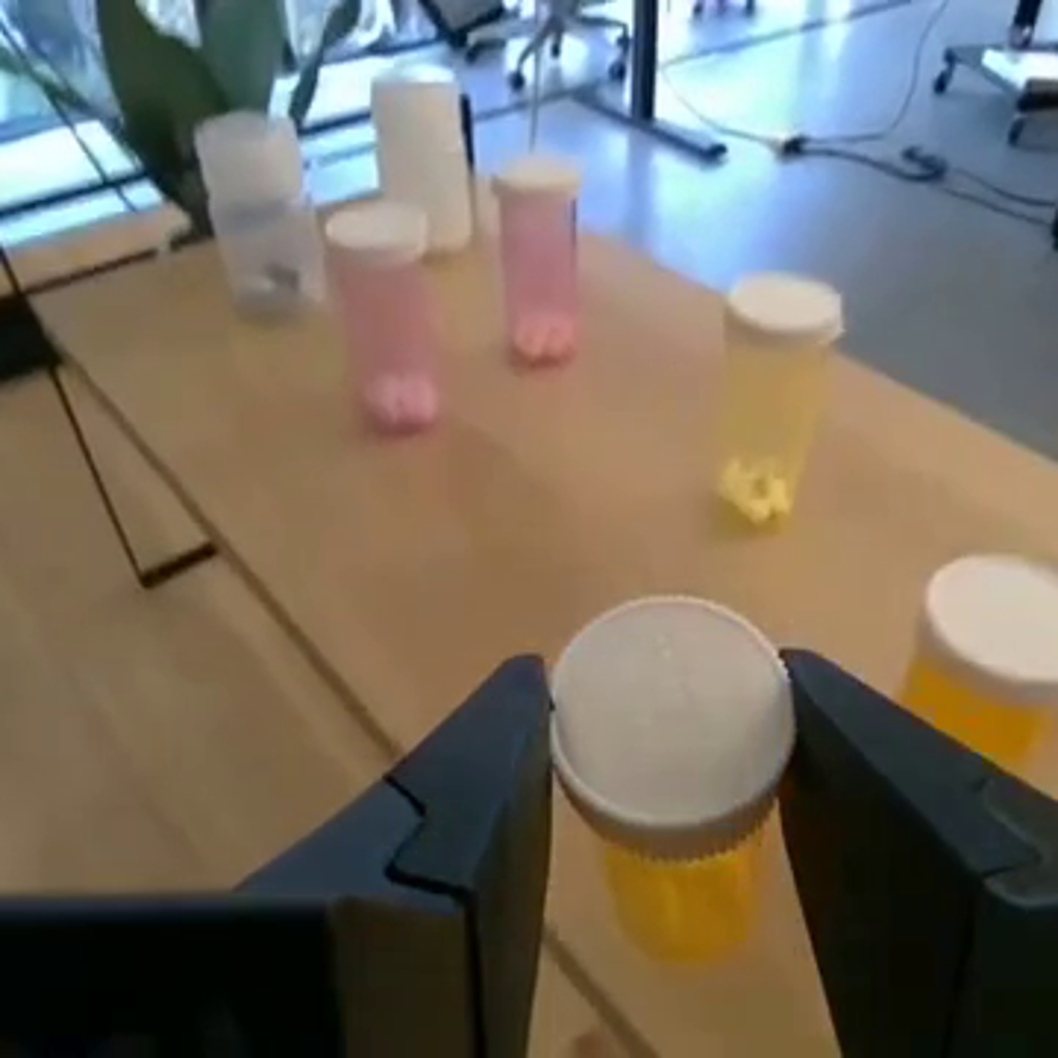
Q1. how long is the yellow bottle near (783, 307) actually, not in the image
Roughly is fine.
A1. Looks like 3 in.

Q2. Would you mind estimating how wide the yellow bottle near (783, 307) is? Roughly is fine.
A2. Something like 1 in.

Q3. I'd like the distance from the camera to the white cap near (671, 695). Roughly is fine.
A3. Close to 4 in.

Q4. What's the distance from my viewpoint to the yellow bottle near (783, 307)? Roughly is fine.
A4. 9 in, roughly.

